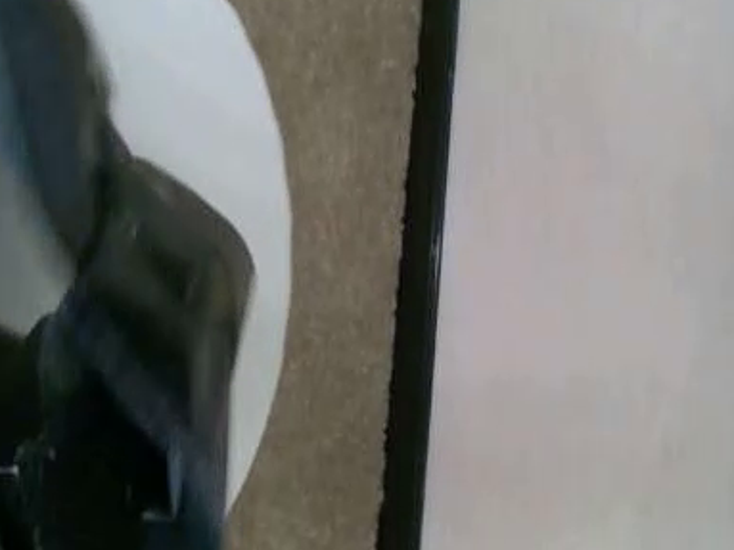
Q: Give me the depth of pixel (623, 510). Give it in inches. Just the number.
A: 11.8
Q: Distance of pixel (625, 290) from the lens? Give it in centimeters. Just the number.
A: 31.5
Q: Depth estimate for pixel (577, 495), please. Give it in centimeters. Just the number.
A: 33.1
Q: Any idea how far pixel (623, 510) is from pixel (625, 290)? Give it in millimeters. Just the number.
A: 82
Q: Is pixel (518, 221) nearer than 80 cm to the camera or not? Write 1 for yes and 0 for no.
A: 1
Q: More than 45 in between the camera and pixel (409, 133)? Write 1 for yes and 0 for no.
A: 0
